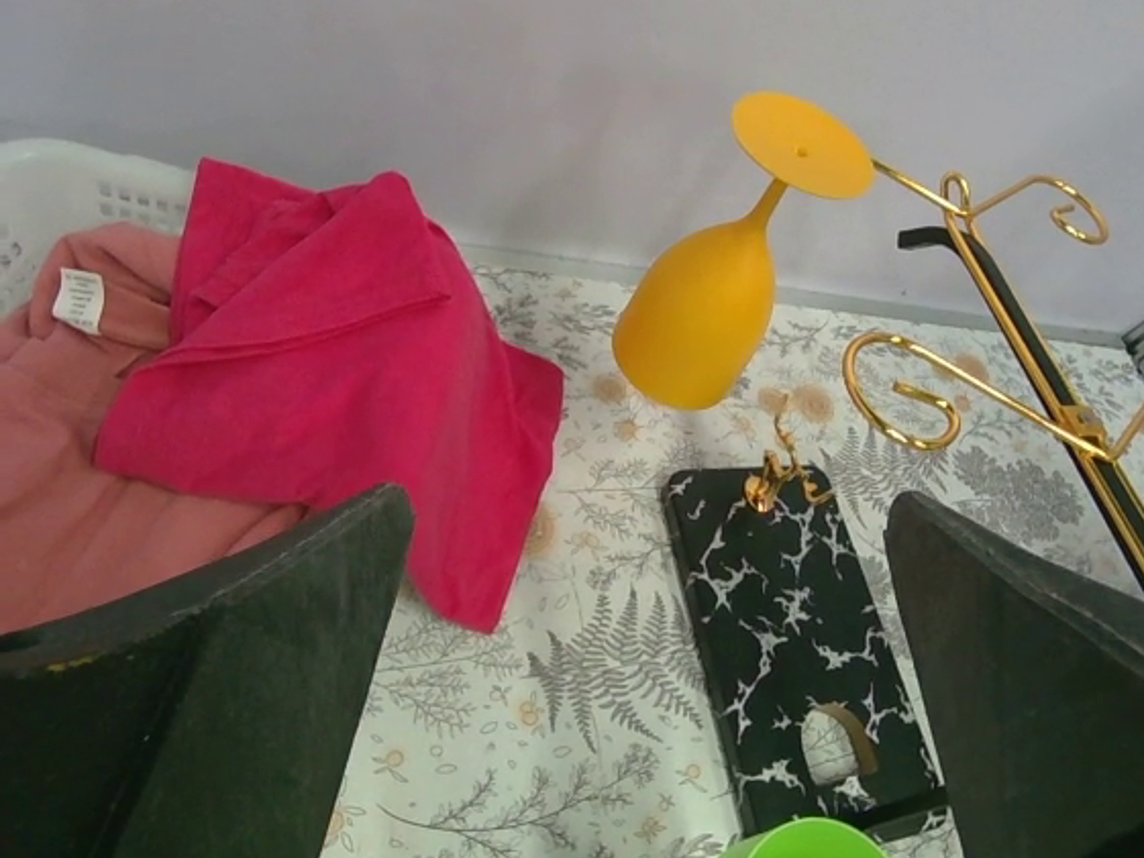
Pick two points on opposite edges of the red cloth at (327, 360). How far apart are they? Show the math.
Actual size ≈ 24.7 cm
Edge pixels: (174, 302), (552, 445)
Apparent size = √((552 - 174)² + (445 - 302)²) = 404 px
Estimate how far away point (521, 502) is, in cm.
53.0
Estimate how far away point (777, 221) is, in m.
0.709
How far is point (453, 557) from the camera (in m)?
0.469
